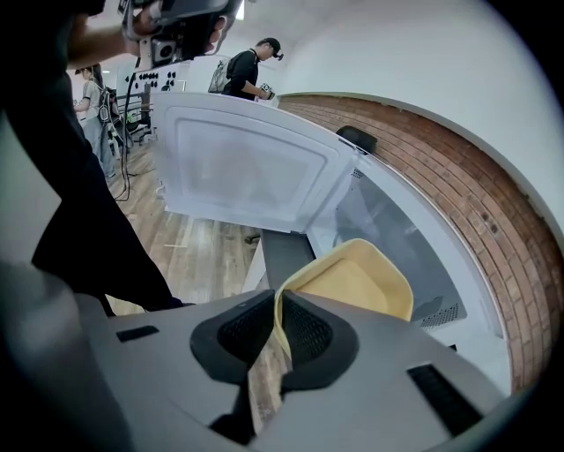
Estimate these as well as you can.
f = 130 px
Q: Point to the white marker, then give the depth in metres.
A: Not found.
